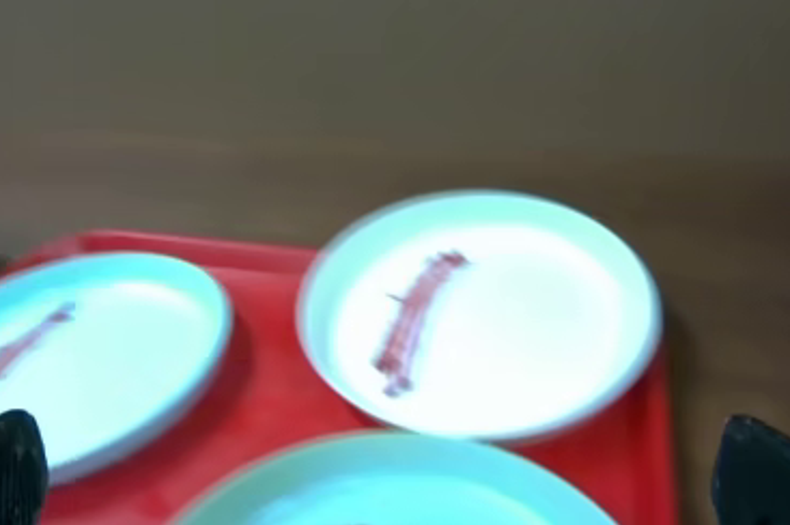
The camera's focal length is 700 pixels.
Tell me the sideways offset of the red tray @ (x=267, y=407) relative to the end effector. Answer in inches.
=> left: 2.2
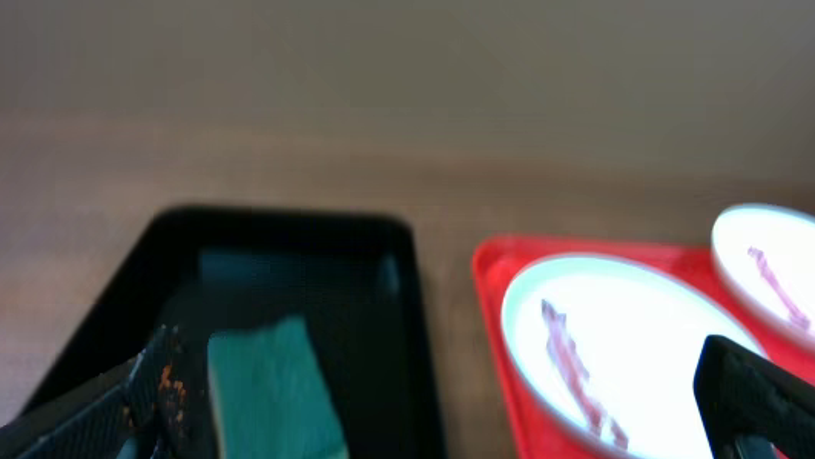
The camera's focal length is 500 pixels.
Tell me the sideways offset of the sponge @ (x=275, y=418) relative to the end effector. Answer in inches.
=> left: 3.2
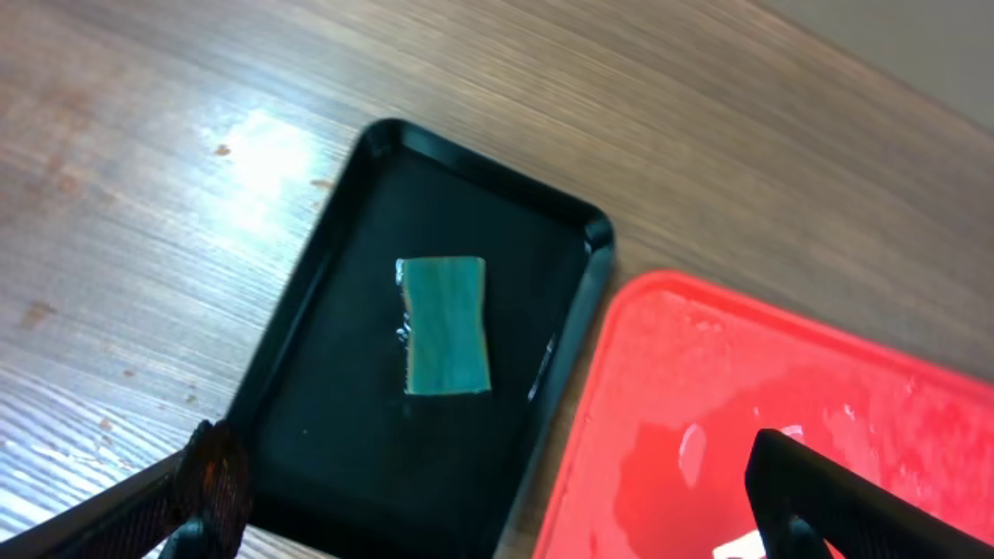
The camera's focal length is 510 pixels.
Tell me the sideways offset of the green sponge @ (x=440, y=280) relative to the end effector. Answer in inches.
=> left: 1.5
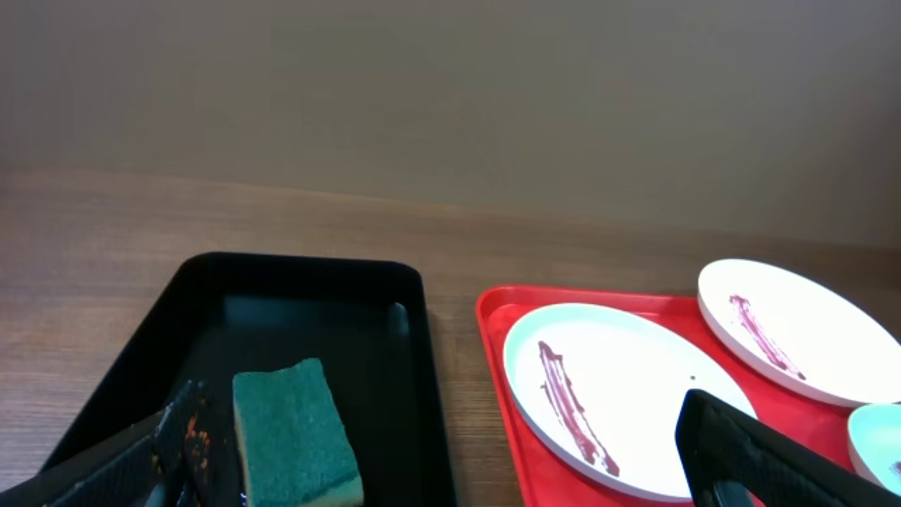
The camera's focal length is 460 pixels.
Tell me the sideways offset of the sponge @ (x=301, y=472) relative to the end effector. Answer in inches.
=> left: 2.9
